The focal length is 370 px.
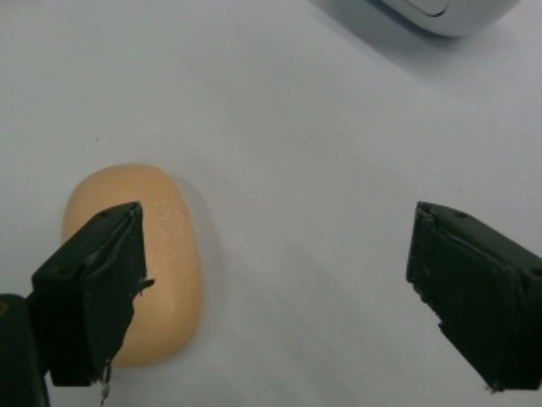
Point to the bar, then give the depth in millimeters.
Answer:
[166,255], 153 millimeters

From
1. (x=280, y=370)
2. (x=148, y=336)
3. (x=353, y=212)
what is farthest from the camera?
(x=353, y=212)

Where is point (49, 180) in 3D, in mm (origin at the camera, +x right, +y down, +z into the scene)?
(-117, -12, 186)

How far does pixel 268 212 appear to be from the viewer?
0.19 m

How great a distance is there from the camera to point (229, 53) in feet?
0.77

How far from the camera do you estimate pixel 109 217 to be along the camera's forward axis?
0.08 metres

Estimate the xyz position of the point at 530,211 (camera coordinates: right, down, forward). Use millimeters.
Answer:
(142, 4, 211)

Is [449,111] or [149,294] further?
[449,111]

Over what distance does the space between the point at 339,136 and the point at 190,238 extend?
108 mm

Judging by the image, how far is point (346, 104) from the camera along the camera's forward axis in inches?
8.93

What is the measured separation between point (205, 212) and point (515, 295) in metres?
0.14

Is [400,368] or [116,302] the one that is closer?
[116,302]

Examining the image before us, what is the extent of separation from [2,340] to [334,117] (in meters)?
0.20

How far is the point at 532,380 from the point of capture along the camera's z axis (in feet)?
0.24

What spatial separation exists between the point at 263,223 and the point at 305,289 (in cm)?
3.9

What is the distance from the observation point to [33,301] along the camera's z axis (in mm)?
62

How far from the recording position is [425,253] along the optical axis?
91 millimetres

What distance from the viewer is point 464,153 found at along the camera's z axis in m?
0.22
